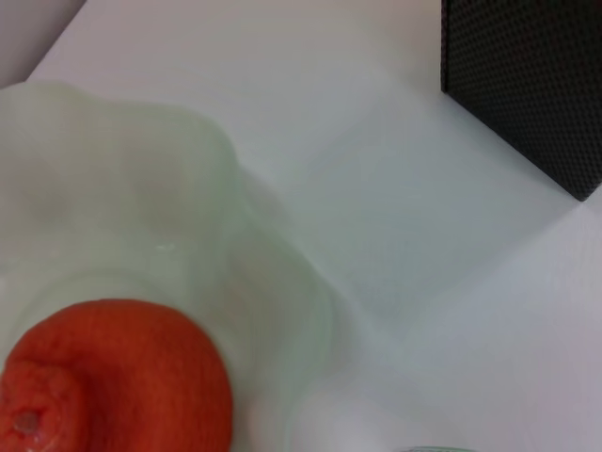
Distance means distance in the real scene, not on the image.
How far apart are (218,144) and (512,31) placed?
0.324ft

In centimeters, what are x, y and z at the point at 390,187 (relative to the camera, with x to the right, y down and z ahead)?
(3.9, -1.7, 23.3)

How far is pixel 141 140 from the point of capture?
0.697 ft

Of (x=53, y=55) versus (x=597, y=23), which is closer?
(x=597, y=23)

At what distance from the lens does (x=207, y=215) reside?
214mm

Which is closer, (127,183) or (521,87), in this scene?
(521,87)

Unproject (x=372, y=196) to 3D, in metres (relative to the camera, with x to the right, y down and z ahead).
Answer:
(0.032, -0.013, 0.234)

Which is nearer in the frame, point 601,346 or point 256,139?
point 601,346

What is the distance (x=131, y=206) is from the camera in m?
0.24

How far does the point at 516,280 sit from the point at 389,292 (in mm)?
46

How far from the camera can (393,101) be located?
0.24 meters

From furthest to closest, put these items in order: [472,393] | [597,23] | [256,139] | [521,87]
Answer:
[256,139] → [472,393] → [521,87] → [597,23]

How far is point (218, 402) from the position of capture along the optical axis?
0.666 ft

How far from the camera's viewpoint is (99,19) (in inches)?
11.37

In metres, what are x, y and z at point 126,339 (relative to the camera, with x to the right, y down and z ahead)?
(-0.057, 0.038, 0.197)

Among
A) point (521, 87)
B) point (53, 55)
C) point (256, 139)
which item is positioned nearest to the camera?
point (521, 87)

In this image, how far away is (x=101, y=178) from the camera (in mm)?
232

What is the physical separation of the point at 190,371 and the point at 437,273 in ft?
0.32

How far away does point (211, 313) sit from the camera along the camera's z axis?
0.767ft

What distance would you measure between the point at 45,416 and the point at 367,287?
120 mm

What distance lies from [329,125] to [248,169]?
0.131 feet

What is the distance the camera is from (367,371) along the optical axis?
218 millimetres

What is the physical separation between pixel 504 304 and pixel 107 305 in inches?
5.70
